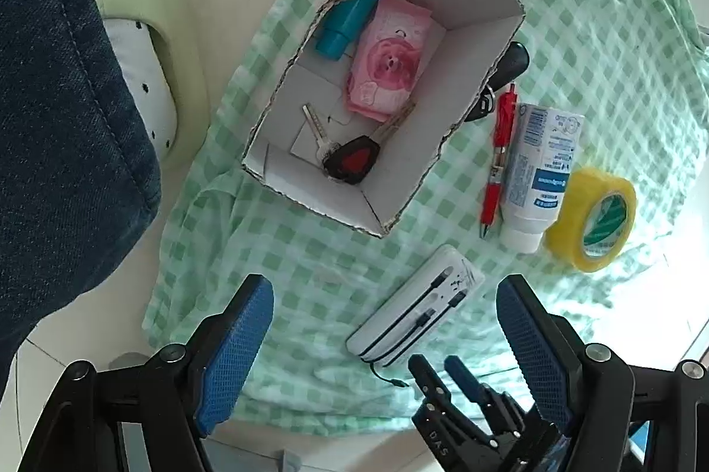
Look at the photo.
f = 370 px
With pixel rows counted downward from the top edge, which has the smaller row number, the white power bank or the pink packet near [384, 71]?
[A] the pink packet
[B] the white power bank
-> [A]
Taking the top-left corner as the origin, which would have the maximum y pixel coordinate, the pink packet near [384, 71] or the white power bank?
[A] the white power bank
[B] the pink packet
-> [A]
